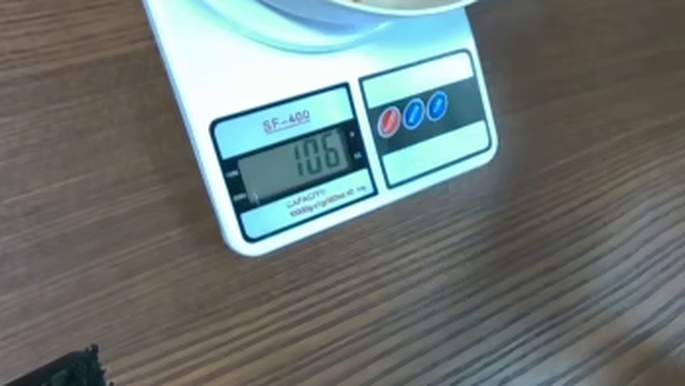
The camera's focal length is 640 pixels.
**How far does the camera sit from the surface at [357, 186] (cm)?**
30.3 cm

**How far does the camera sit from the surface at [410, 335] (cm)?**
32.8 cm

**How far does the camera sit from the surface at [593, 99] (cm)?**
38.5 cm

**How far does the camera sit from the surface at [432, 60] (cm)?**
31.5 cm

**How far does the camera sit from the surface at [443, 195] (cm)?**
33.9 cm

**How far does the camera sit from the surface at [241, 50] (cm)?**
27.7 cm

